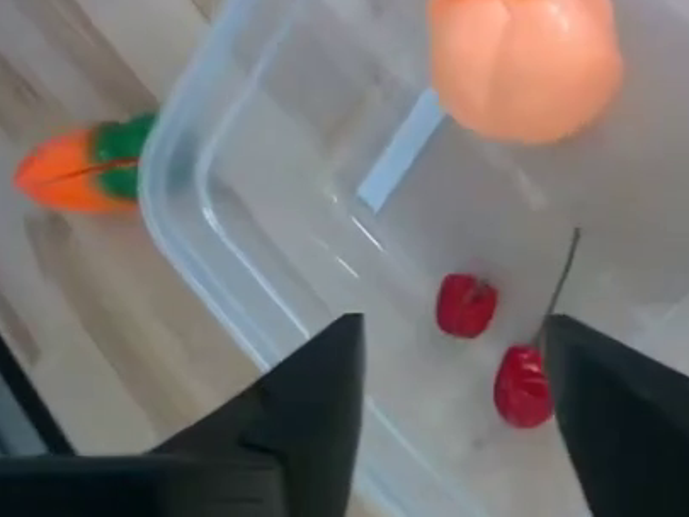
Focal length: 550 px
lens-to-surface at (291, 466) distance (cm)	6.1
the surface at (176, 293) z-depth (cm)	27.8
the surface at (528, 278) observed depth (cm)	18.6
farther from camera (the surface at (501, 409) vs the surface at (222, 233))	surface at (222, 233)
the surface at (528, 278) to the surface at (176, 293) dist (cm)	17.0
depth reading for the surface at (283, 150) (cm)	23.4
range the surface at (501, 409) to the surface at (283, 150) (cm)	13.4
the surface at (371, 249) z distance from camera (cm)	21.8
